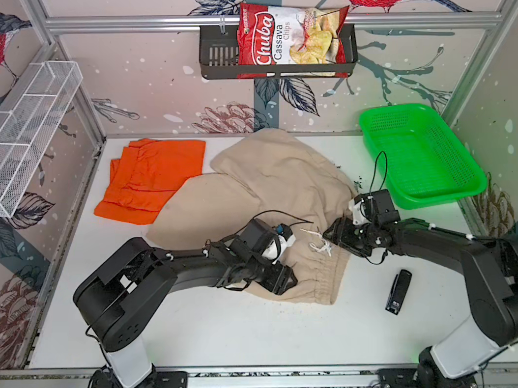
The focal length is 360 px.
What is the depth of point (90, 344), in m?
0.48
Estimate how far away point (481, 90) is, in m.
1.08
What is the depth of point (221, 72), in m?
0.94
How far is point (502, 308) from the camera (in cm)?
46.1
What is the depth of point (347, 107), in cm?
119.7
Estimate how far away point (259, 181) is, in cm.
108.9
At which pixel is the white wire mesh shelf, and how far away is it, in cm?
(52, 88), 92.0 cm
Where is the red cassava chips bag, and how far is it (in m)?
(269, 34), 0.888 m
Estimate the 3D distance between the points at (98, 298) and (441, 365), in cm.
59.2
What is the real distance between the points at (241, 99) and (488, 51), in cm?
72.5
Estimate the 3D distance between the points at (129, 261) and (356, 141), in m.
0.92
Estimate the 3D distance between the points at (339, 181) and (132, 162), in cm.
63.6
